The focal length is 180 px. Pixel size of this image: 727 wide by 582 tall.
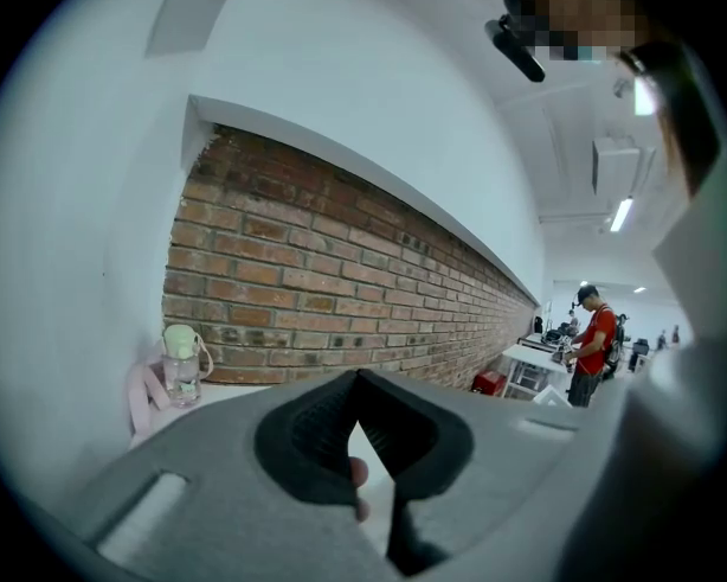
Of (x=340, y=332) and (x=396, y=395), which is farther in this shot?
(x=340, y=332)

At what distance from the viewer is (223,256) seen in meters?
0.365

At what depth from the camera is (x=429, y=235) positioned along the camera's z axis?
0.759 meters

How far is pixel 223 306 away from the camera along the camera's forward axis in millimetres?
378

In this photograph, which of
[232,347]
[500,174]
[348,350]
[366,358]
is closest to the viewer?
[232,347]

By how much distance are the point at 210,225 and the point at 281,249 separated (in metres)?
0.193

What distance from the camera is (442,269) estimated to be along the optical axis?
2.768ft

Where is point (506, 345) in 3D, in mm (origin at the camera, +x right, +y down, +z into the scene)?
(1796, 697, 1878)

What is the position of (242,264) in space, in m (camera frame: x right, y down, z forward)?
(-0.306, -0.064, 0.394)

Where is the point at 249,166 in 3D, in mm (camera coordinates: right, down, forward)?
(-299, -326, 358)

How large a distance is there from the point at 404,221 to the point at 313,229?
14.56 inches

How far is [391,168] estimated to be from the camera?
419mm

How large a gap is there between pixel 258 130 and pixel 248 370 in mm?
621

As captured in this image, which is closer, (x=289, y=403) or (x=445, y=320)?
(x=289, y=403)

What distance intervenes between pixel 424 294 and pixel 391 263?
0.245 metres

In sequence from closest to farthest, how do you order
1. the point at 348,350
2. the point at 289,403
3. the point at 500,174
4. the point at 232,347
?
the point at 289,403
the point at 232,347
the point at 348,350
the point at 500,174

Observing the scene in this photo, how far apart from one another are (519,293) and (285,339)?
2.715 metres

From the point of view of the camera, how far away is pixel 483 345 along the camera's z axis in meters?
1.341

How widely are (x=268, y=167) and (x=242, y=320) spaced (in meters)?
0.417

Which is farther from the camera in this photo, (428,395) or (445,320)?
(445,320)

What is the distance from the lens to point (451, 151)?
1.831 feet

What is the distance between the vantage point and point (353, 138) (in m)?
0.344

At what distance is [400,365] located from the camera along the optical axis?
76.2 cm
